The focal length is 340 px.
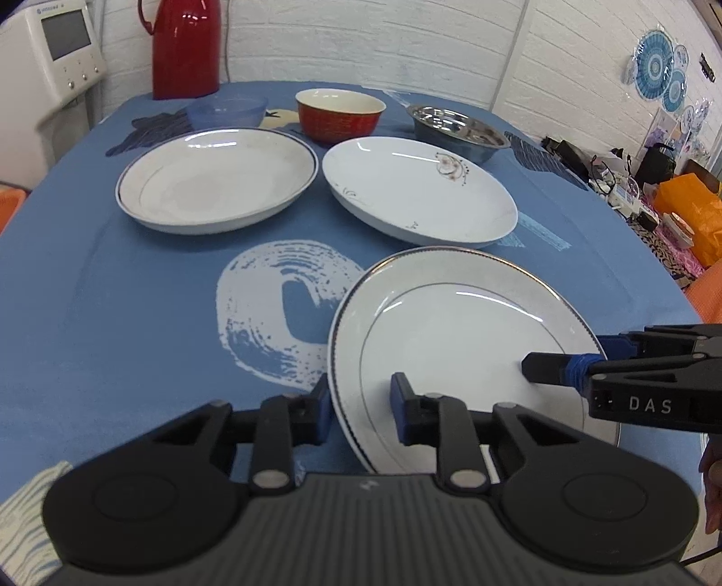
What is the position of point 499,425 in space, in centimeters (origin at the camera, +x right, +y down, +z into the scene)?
(3.6, 3.6, 8.6)

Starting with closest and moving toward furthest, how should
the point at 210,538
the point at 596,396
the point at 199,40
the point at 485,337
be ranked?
the point at 210,538 → the point at 596,396 → the point at 485,337 → the point at 199,40

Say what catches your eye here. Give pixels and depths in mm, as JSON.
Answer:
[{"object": "gold-rimmed white plate", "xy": [456, 334], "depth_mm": 201}, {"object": "floral plate", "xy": [420, 192], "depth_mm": 320}, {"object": "blue-rimmed plate", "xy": [217, 178], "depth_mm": 269}]

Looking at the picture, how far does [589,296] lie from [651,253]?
0.285 m

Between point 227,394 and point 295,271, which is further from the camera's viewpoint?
point 295,271

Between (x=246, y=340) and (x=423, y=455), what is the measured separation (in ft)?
0.368

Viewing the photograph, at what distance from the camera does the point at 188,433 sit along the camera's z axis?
7.9cm

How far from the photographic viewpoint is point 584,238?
1.164 ft

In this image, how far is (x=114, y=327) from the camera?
0.524ft

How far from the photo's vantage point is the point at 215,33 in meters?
0.414

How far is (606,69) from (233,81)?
1102mm

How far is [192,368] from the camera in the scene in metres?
0.159

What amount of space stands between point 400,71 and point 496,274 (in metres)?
0.668

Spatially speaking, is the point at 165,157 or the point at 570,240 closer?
the point at 165,157

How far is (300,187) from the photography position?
0.235 meters

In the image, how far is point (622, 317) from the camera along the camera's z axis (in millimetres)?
267

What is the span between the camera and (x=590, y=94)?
0.769 metres

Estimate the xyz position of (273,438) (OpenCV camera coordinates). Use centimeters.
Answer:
(-2.5, 3.4, 7.5)
